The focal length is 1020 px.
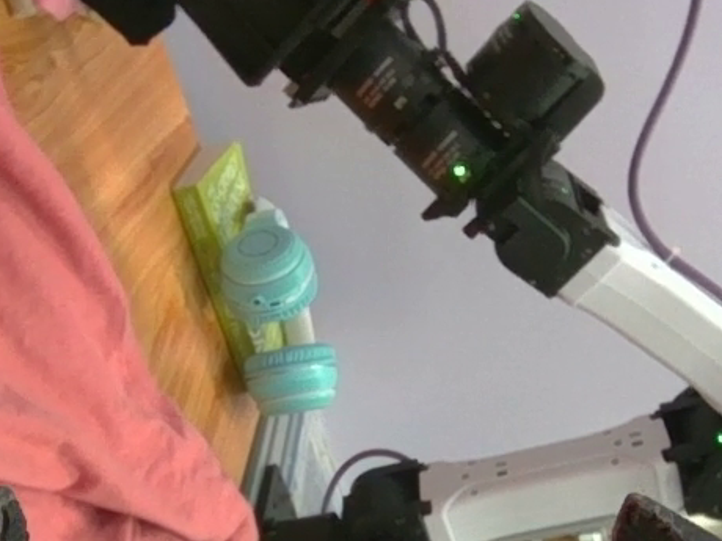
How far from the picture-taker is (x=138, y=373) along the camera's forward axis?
0.614 m

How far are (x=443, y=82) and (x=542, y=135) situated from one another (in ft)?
0.221

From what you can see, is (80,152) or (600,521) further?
(600,521)

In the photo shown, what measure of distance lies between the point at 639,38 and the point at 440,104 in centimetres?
39.4

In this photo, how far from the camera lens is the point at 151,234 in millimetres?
778

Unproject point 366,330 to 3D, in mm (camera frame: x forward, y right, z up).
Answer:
(1086, 5, -65)

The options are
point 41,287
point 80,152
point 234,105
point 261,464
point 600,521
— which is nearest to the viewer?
point 41,287

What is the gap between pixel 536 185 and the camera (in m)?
0.635

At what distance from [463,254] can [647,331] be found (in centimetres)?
36.7

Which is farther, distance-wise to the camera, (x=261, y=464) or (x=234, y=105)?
(x=234, y=105)

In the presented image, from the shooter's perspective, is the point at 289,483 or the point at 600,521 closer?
the point at 600,521

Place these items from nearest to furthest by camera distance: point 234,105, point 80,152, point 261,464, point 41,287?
1. point 41,287
2. point 80,152
3. point 261,464
4. point 234,105

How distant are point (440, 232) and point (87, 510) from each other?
562mm

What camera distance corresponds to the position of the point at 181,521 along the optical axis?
1.963ft

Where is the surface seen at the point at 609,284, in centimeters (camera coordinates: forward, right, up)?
(66.4, 15.9, -1.1)

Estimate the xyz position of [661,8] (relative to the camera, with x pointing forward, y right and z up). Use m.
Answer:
(0.934, 0.263, 0.227)

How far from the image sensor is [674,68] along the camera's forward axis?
947 millimetres

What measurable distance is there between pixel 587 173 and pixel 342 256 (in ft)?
0.827

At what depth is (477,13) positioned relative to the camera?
3.085 feet

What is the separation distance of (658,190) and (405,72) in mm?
468

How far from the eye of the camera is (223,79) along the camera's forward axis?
961mm

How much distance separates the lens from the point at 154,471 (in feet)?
1.930

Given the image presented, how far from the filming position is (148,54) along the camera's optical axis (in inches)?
34.57
